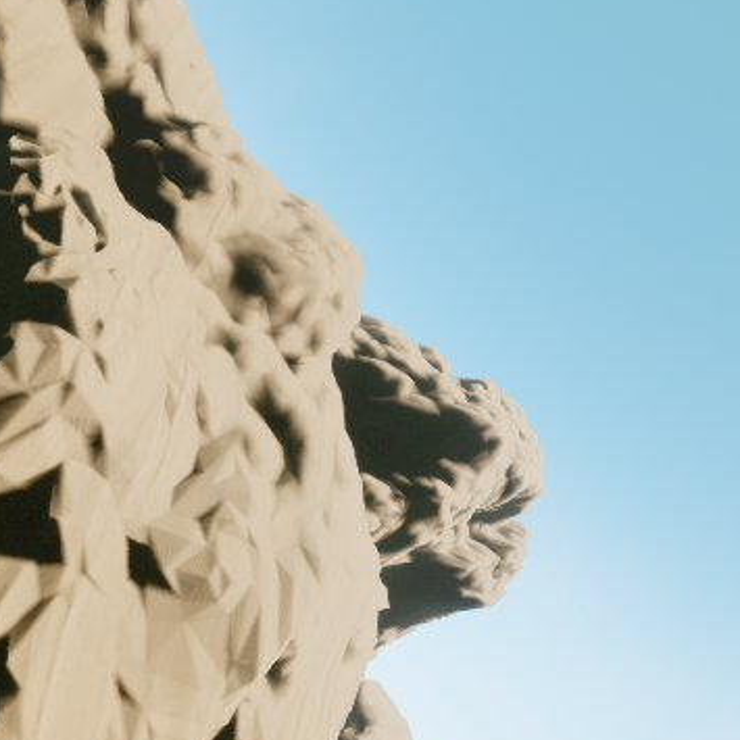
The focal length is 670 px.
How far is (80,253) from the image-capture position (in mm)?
18875

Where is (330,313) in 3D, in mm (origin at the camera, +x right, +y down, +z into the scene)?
(-1830, -2248, 30060)

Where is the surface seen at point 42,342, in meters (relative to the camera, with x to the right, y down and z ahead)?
(-8.01, -0.58, 16.02)

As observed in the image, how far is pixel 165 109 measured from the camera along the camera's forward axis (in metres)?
31.3

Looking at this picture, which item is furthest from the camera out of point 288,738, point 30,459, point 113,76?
point 113,76

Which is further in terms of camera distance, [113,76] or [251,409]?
[113,76]

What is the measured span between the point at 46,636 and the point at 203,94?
30.0 meters

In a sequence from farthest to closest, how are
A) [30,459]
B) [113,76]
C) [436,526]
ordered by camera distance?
[436,526]
[113,76]
[30,459]

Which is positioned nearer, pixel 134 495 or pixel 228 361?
pixel 134 495

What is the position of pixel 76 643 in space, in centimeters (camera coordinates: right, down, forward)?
(-646, 601, 1348)

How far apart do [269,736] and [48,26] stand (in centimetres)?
2660

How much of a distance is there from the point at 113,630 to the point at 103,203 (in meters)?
13.4

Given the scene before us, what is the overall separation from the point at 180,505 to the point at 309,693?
873 centimetres

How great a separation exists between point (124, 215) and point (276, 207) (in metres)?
10.6

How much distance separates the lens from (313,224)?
33.9 m

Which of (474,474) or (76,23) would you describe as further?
(474,474)

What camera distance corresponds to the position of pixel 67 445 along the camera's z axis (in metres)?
15.7

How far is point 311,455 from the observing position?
74.6 feet

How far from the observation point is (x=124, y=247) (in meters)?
21.2

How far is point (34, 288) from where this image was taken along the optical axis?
17054mm

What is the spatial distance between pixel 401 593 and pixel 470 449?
13848mm

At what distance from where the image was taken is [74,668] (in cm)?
1310

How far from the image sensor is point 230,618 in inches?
663
